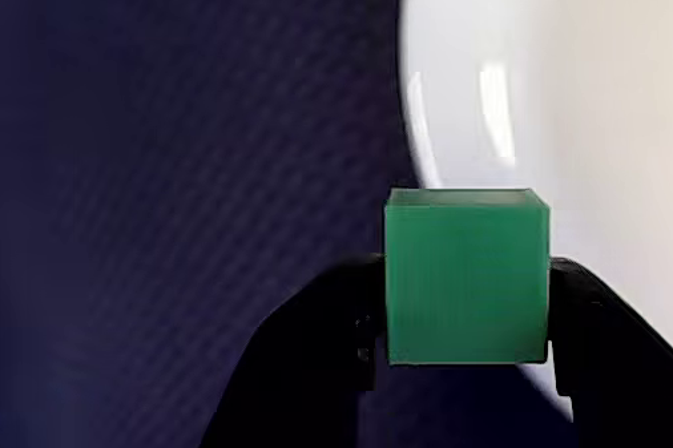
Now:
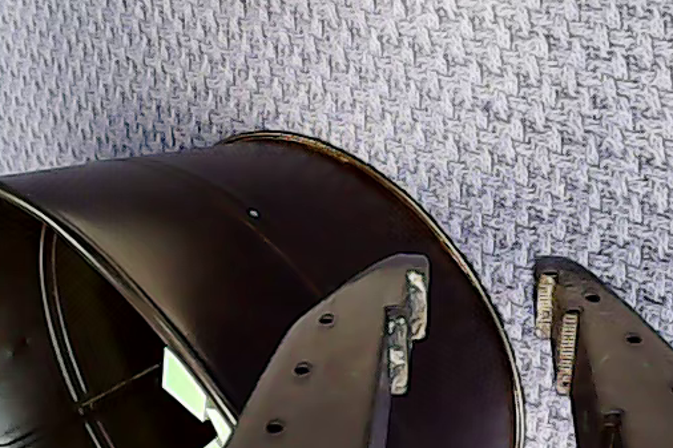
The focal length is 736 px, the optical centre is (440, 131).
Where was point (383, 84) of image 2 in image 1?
out of view
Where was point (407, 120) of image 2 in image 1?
out of view
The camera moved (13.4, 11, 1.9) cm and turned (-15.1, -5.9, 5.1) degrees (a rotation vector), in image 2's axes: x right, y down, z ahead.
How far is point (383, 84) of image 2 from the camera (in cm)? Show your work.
Match in image 1: out of view, so can't triangulate
Estimated depth ≈ 19.9 cm
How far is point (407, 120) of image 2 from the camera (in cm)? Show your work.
Match in image 1: out of view, so can't triangulate
Estimated depth ≈ 19.8 cm
